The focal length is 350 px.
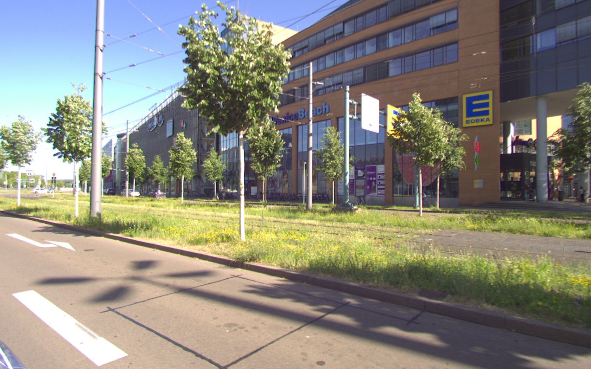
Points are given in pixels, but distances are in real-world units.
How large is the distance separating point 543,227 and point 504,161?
25.9m

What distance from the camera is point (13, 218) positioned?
55.3 ft

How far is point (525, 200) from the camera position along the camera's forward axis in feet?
115

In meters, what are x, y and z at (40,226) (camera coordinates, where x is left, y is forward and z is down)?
(10.26, 13.68, 1.63)

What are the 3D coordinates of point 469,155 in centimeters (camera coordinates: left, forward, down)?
(-1623, 3357, -264)

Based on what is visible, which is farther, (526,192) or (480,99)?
(526,192)

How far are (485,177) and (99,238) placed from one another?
106 ft

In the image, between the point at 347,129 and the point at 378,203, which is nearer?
the point at 347,129

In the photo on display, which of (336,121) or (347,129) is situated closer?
(347,129)

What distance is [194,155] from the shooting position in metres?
32.9

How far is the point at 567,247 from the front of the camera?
1023cm

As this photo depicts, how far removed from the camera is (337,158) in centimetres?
3403

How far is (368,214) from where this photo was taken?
1946cm

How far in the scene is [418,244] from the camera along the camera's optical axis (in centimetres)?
1049

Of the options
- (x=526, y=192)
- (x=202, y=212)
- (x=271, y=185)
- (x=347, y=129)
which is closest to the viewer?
(x=347, y=129)

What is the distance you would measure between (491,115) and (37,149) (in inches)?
1449

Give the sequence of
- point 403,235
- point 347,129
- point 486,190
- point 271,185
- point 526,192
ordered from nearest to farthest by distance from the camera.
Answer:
point 403,235
point 347,129
point 486,190
point 526,192
point 271,185

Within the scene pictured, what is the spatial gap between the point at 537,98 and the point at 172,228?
1372 inches

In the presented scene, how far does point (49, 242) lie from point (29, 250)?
1.35 metres

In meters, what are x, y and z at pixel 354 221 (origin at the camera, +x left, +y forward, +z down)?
(-2.85, 17.19, 1.76)

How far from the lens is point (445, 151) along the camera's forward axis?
57.8 feet

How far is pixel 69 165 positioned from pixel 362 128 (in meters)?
16.1

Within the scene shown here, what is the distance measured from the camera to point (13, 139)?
880 inches
